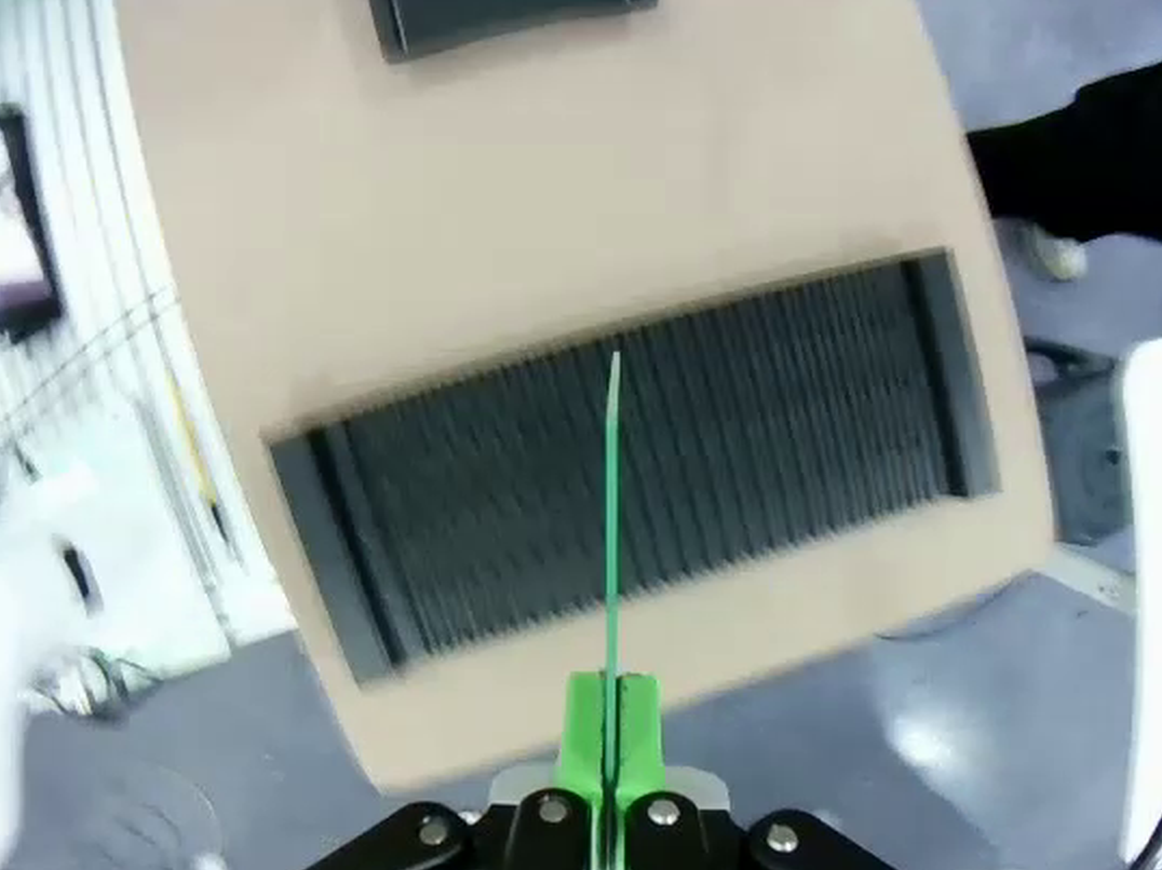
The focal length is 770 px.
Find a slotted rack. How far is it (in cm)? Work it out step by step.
Pixel: (813, 450)
Opposite edges: (603, 335), (678, 581)
Size in pixels = sqrt((678 - 603)**2 + (581 - 335)**2) = 257 px
Real size ~ 17.4 cm
Depth = focal length * real size / size in pixels = 770 * 17.4 / 257 = 52.1 cm
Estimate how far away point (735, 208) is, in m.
0.504
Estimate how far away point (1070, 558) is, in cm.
80.8
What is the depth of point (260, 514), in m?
0.519
